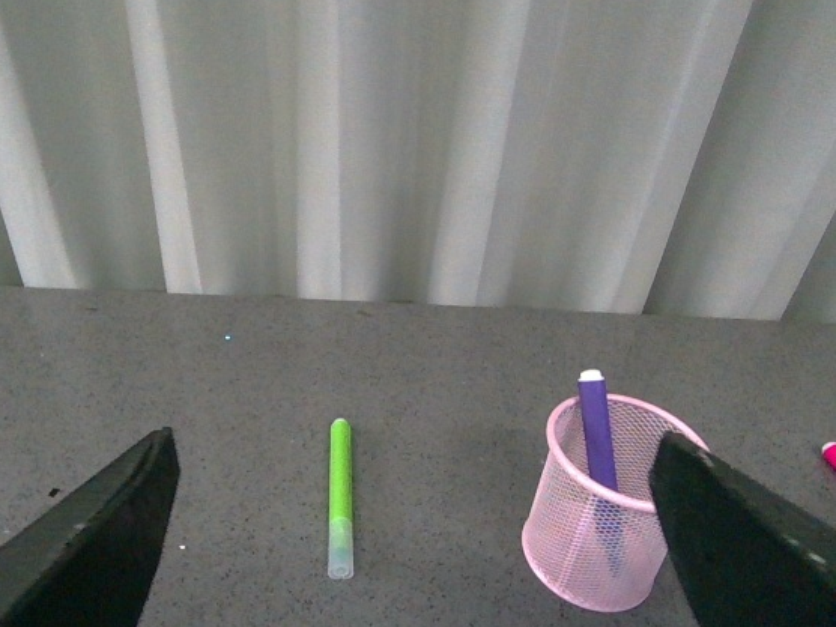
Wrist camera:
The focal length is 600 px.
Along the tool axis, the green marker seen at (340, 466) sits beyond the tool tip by 9.8 inches.
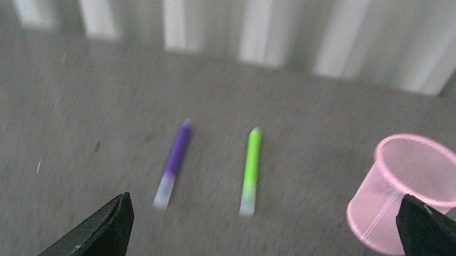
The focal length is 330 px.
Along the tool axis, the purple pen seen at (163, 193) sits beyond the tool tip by 8.7 inches.
